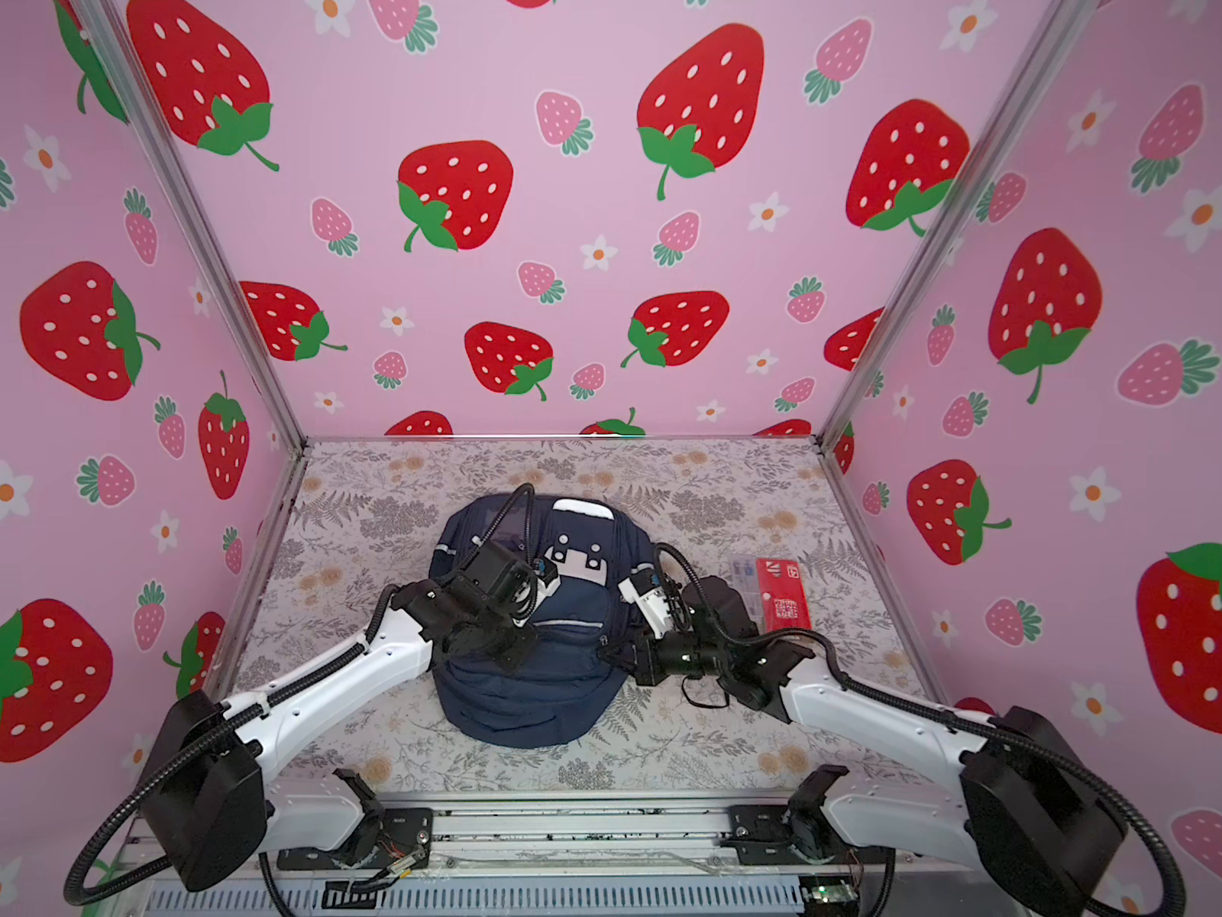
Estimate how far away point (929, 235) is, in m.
0.93
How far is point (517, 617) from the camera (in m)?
0.70
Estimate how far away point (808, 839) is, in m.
0.67
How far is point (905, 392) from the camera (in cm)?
103.1
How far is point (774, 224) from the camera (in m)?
0.93
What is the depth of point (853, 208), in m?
0.90
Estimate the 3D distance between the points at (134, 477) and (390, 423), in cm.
54.1
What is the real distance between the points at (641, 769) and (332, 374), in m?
0.92
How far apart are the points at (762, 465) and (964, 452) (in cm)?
37.3
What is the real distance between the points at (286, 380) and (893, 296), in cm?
118.0
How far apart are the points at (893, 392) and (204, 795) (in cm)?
121.0
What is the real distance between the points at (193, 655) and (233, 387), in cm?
47.1
